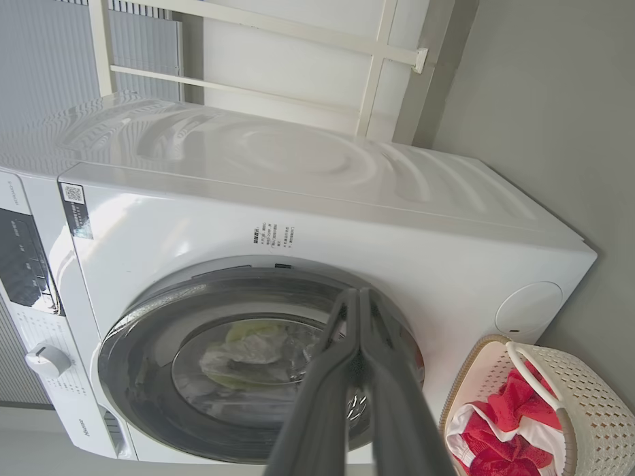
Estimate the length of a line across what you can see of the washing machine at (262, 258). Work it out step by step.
Physical span ≈ 79.4 cm
Endpoints: (14, 324), (519, 191)
Span in the image = √((519 - 14)² + (324 - 191)²) = 522 px
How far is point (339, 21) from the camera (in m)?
0.91
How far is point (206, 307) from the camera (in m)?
0.39
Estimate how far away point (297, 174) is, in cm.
46.6
